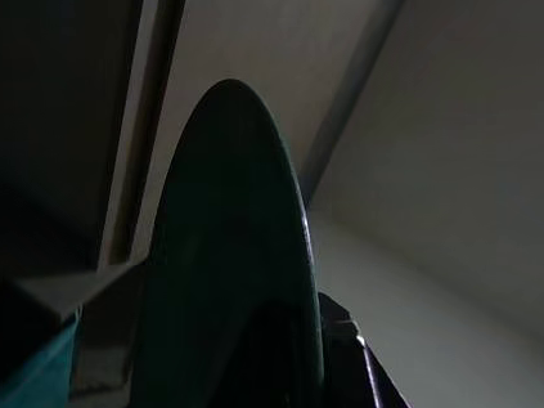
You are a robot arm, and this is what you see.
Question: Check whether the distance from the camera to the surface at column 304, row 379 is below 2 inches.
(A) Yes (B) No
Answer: B

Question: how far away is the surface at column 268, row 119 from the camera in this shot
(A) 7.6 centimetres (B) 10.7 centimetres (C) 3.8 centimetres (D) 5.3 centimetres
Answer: B

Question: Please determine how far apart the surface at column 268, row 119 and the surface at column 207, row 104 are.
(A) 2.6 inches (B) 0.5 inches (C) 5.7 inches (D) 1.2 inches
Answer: A

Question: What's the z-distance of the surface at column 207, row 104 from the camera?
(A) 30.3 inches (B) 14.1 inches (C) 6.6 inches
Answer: C

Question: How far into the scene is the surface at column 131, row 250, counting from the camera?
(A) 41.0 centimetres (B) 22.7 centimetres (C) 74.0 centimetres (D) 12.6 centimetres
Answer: C

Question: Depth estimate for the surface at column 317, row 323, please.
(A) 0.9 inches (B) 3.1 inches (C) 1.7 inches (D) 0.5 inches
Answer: B

